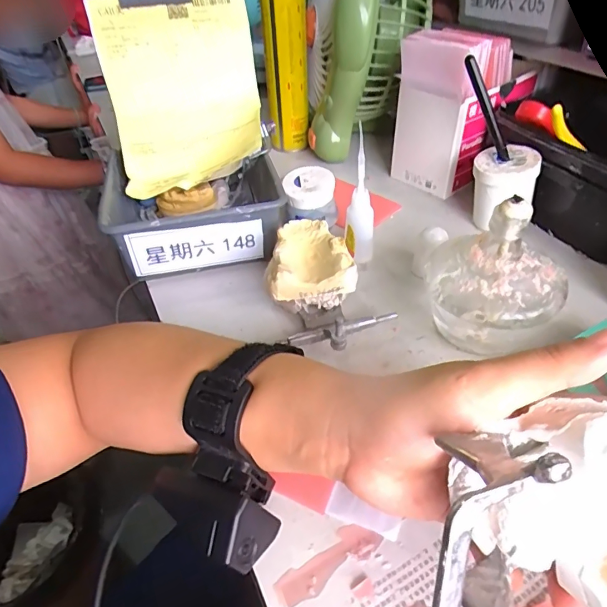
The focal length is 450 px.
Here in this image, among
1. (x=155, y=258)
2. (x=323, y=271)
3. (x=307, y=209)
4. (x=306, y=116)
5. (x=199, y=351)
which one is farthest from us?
(x=306, y=116)

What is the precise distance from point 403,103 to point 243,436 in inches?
17.10

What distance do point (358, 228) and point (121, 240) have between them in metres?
0.20

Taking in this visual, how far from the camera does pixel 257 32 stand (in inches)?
20.64

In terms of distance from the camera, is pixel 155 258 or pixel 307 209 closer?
pixel 155 258

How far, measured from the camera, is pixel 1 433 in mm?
236

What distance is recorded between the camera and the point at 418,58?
0.46 meters

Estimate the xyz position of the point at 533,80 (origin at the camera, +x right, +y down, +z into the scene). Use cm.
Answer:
(27.8, -26.9, 54.0)

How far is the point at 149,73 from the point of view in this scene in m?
0.56

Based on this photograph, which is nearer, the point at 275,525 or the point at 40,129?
the point at 275,525

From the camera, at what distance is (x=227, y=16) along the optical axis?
56.0 cm

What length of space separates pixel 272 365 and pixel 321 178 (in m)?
0.28

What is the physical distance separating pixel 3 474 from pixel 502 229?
329mm

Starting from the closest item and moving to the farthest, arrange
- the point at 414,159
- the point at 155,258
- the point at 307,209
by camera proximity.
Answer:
the point at 155,258 < the point at 307,209 < the point at 414,159

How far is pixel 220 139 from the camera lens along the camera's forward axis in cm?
47.3

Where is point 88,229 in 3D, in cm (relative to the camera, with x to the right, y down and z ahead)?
(-46.0, -15.7, 95.5)

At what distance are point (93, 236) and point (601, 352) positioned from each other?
98.5cm

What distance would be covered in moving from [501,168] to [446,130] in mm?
87

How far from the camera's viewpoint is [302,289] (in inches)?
13.41

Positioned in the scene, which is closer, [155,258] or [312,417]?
[312,417]

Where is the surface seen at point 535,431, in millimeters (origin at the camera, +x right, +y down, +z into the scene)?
(86, 47, 165)

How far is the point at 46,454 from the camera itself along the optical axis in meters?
0.26

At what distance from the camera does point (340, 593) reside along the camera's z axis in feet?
0.72
